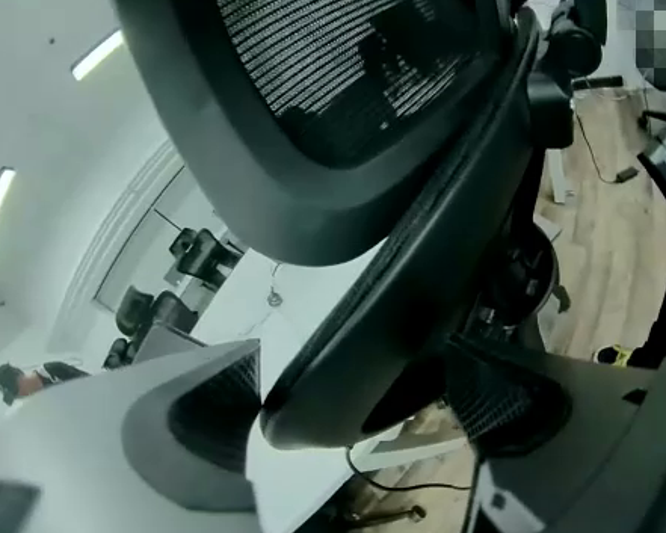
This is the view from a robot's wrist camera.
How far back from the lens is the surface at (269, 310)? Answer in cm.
68.2 centimeters
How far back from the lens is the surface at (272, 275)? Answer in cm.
79.0 centimeters
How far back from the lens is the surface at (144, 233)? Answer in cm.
282.3 centimeters
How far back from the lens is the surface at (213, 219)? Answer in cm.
325.0 centimeters
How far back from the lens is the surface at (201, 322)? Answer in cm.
111.7 centimeters
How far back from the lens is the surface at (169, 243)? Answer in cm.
305.7 centimeters
